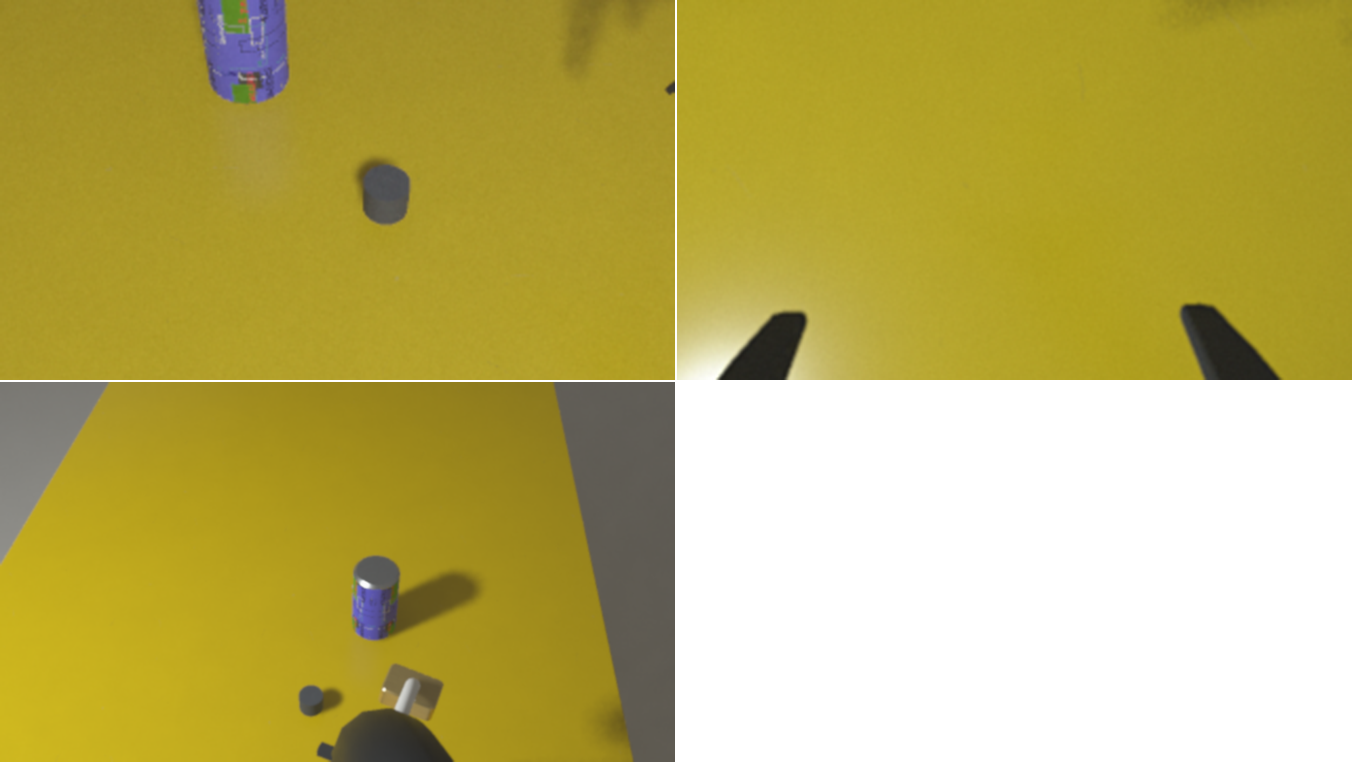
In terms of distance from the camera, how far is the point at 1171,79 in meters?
0.229

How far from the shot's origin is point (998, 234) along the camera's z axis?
0.237m

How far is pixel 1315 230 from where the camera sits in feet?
0.756

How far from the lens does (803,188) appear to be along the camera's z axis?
0.240 meters

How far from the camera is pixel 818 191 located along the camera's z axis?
9.43 inches

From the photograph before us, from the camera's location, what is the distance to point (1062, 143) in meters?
0.233

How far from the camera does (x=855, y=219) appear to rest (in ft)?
0.786

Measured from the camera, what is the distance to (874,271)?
0.241m
